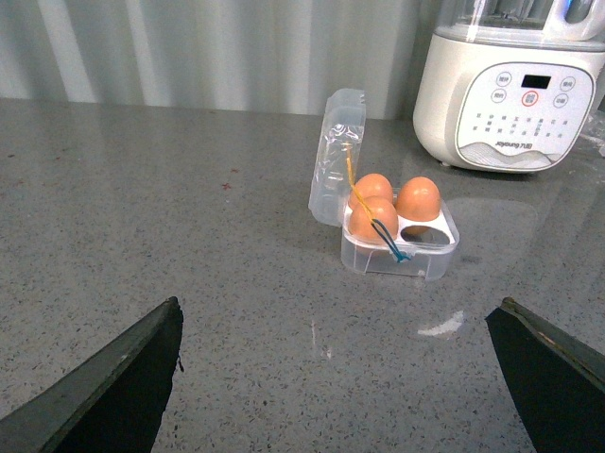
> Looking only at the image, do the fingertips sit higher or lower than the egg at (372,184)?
lower
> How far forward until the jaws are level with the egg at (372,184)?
approx. 25 cm
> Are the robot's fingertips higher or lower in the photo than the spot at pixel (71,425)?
higher
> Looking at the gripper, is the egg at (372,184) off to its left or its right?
right
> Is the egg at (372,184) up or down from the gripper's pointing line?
down
